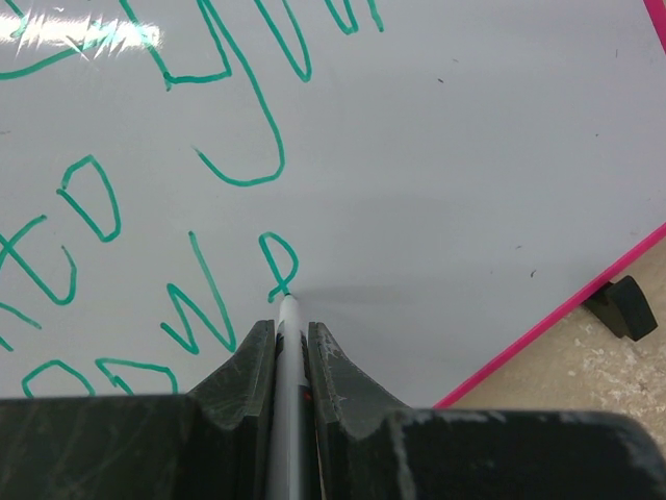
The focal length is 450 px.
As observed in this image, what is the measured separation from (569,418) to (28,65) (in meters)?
0.17

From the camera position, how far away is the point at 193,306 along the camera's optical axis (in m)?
0.18

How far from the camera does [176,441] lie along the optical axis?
3.1cm

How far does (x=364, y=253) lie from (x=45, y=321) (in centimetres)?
12.9

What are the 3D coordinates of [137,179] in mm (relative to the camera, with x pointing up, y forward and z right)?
(25, 157, -70)

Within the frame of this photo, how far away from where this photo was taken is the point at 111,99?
14.7 cm

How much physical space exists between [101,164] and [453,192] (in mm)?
133

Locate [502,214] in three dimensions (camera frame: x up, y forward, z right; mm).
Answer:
(15, 192, 69)

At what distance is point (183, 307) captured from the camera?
0.581ft

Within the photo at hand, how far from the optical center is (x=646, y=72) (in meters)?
0.18

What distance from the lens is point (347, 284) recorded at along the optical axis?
0.619 feet

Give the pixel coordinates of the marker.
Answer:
[288, 313]

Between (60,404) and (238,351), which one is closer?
(60,404)

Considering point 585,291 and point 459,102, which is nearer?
point 459,102

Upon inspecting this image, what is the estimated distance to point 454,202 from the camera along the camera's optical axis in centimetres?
18.5

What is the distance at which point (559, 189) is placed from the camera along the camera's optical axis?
0.635 feet

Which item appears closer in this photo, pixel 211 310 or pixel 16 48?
pixel 16 48

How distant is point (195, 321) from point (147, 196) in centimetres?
5.4
